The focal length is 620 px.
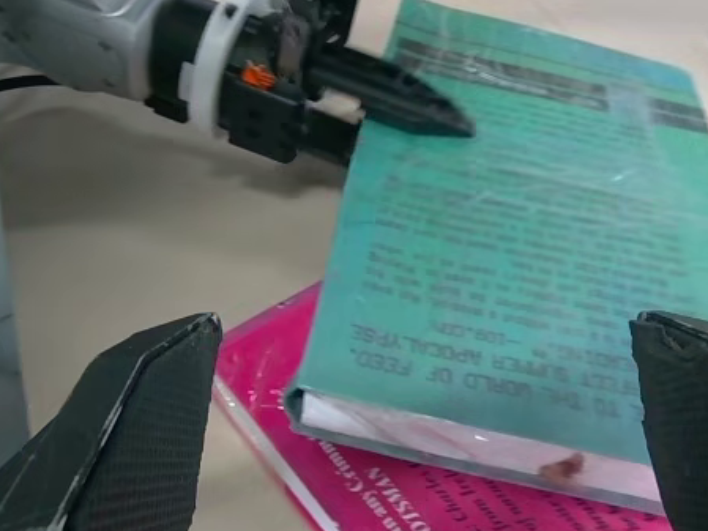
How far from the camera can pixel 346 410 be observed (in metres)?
0.185

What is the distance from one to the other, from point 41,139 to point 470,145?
8.04 inches

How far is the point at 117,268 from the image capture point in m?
0.259

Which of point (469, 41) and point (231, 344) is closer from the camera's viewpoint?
point (231, 344)

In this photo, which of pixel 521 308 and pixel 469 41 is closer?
pixel 521 308

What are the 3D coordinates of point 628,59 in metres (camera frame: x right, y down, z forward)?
(0.147, -0.111, 0.330)

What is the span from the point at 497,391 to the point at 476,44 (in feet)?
0.630

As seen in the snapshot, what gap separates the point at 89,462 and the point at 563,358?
0.164 m

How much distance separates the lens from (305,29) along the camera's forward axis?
243mm

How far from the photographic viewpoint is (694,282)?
22.2 cm

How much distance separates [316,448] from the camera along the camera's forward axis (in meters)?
0.208

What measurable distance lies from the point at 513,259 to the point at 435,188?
0.138ft

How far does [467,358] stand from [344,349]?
3.8cm

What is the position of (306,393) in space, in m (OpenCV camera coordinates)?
(-0.014, 0.038, 0.184)

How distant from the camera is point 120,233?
0.269 meters

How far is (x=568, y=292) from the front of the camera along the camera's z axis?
0.691 ft

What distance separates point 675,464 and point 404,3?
11.47 inches

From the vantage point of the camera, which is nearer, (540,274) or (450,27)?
(540,274)

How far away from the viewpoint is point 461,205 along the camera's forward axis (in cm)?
23.3

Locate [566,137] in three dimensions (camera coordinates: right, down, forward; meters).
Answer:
(0.092, -0.055, 0.268)

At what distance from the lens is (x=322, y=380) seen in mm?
184
